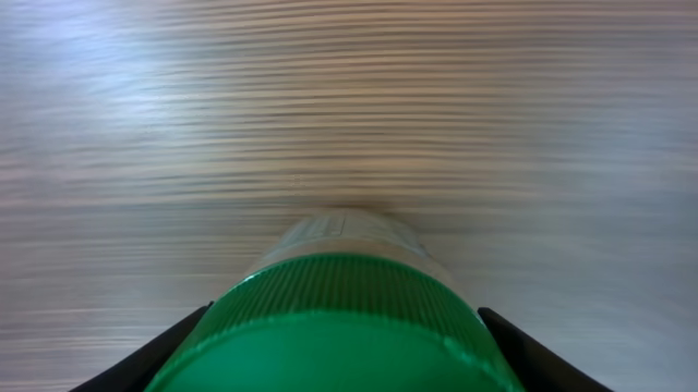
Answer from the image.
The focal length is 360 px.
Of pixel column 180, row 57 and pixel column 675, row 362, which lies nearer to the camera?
Pixel column 180, row 57

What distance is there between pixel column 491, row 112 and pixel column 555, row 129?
Roughly 1.0 inches

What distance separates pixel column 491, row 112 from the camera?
Roughly 5.1 inches

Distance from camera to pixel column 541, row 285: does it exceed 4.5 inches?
Yes

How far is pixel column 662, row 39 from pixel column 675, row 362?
Roughly 5.2 inches

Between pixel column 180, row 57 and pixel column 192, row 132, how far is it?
Roughly 1.0 inches

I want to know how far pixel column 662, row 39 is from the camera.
Roughly 4.8 inches

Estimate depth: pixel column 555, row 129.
Roughly 5.1 inches

